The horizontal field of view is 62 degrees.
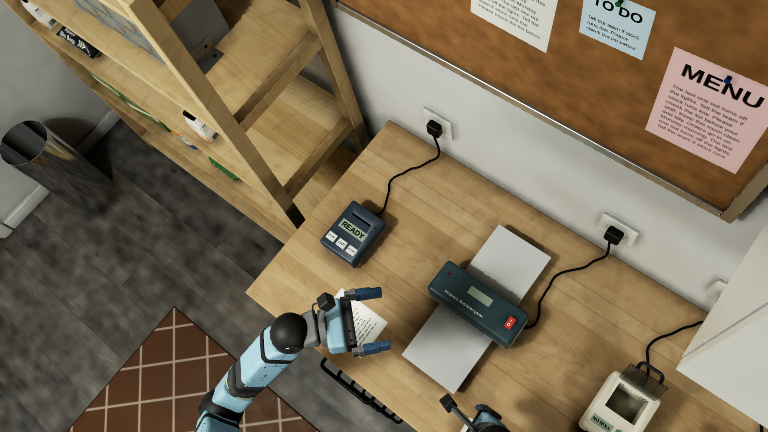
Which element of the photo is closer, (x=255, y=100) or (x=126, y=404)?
(x=255, y=100)

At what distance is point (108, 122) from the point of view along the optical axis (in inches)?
118.58

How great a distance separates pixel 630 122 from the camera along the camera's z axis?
41.11 inches

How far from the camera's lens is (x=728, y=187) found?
3.331 ft

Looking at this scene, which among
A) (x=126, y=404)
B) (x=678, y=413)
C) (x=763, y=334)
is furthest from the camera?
(x=126, y=404)

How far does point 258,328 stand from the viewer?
2.556 metres

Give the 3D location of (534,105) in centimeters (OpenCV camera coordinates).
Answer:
(28.1, -20.6, 119.6)

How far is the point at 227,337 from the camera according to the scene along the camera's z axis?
8.404 ft

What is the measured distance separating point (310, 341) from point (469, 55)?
611 millimetres

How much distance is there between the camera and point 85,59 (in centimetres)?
206.2

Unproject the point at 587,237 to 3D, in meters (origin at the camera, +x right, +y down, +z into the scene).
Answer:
(0.497, 0.053, 1.566)

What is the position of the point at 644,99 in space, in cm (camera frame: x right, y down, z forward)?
(39.6, -17.7, 97.4)

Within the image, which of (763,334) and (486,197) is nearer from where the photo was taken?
(763,334)

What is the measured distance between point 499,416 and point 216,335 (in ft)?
5.139

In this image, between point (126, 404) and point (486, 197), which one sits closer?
point (486, 197)

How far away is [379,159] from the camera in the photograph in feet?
5.712

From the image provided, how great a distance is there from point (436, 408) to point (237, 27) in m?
1.008

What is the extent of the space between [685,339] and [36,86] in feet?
8.343

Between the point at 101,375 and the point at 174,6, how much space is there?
76.89 inches

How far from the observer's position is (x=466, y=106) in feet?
4.647

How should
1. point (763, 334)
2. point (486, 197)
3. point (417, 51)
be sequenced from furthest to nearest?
1. point (486, 197)
2. point (417, 51)
3. point (763, 334)

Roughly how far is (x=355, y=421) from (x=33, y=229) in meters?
1.717

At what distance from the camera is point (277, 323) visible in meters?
1.196
